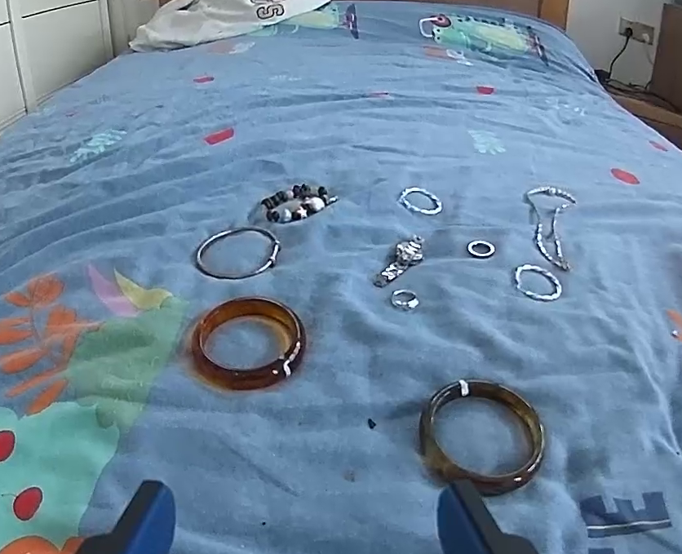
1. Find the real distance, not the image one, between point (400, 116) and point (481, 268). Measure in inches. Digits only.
15
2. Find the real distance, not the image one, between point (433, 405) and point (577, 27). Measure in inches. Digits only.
78
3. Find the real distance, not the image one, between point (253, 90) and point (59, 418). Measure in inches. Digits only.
26
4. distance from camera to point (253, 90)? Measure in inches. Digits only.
31
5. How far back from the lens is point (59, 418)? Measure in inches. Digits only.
10
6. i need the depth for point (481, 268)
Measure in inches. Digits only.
15
